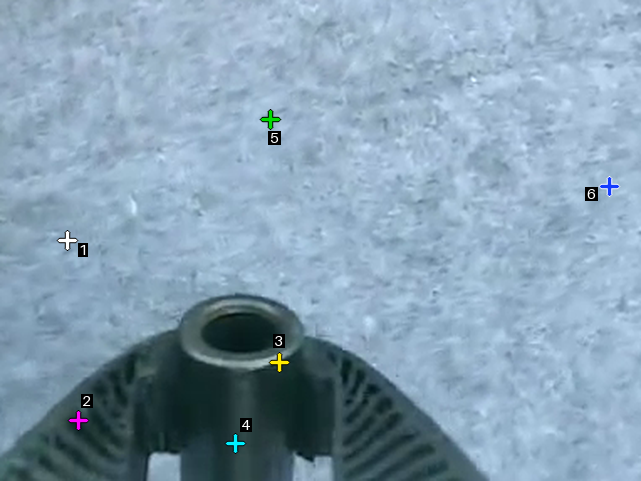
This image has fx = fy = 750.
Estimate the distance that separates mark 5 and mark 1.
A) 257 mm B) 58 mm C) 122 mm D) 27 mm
B) 58 mm
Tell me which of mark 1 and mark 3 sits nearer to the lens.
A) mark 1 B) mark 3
B) mark 3
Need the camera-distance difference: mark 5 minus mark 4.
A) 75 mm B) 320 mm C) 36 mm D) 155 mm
A) 75 mm
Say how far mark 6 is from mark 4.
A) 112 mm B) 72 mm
A) 112 mm
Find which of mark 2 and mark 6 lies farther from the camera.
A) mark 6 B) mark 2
A) mark 6
